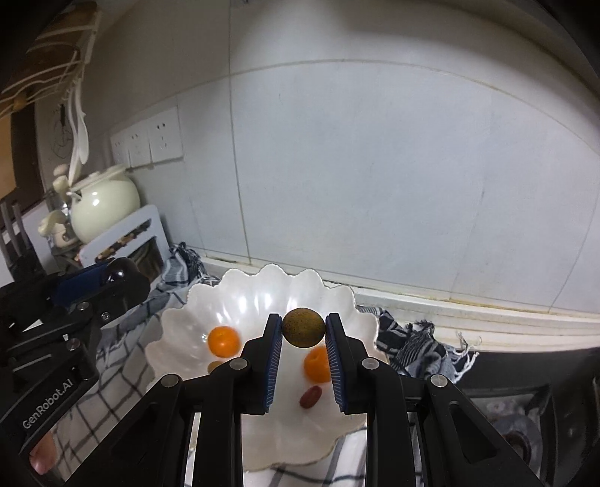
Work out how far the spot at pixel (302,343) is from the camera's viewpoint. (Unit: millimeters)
113 mm
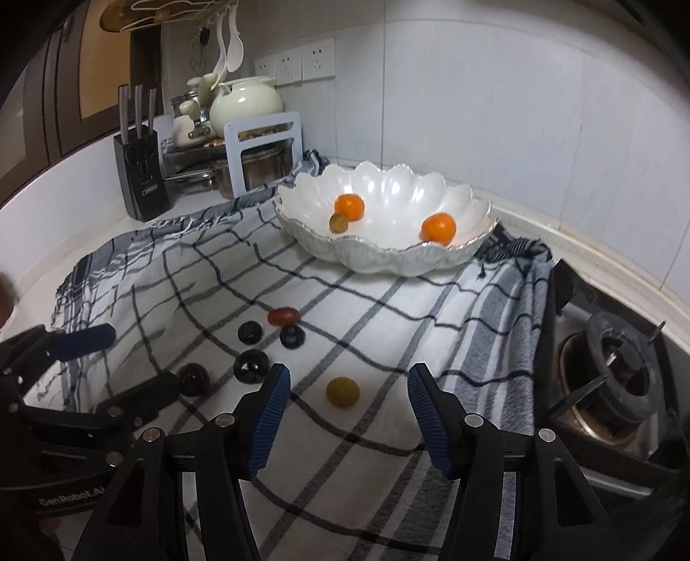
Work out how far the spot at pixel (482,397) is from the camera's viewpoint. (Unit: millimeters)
164 mm
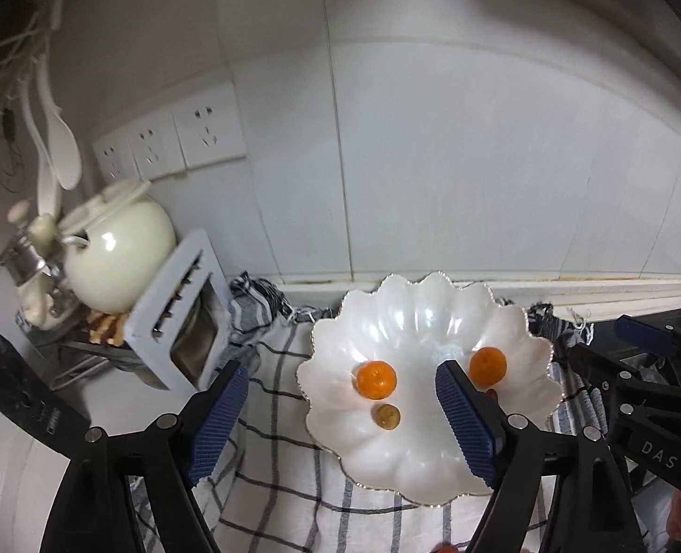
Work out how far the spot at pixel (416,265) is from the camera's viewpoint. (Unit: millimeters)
386 mm
